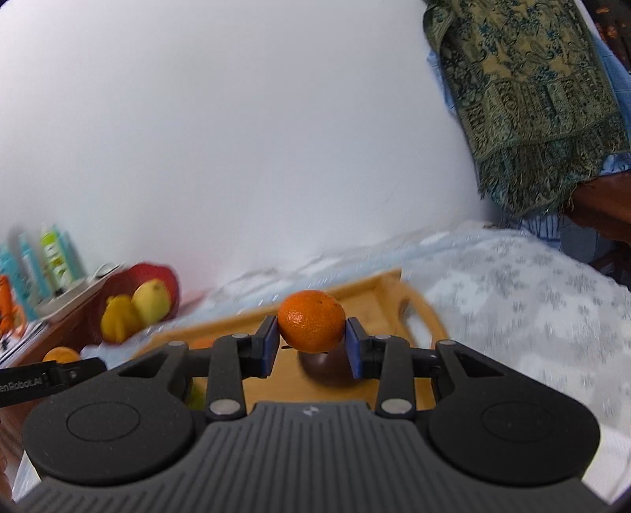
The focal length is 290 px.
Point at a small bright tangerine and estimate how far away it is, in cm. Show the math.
Pixel: (312, 321)
Opposite edges: (277, 321), (344, 321)
Apparent size = 344 - 277 = 67 px
Physical size ≈ 3.2 cm
Distance from the camera = focal length × physical size / apparent size = 290 × 3.2 / 67 = 13.9 cm
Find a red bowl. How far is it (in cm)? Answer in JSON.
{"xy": [123, 282], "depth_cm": 56.0}
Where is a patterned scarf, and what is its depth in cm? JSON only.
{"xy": [537, 107], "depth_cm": 45.0}
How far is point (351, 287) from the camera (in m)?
0.375
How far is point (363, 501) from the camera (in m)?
0.032
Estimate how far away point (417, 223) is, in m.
0.665
